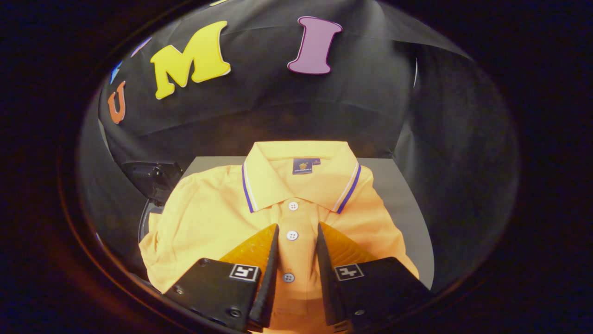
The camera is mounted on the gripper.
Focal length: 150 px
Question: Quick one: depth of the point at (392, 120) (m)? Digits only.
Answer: 0.415

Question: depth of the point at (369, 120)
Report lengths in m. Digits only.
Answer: 0.444

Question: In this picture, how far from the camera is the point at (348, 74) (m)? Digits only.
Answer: 0.350

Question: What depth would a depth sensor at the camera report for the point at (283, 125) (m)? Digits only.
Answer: 0.516

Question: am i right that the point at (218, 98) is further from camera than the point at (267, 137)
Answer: No.

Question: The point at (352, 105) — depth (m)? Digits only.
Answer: 0.426

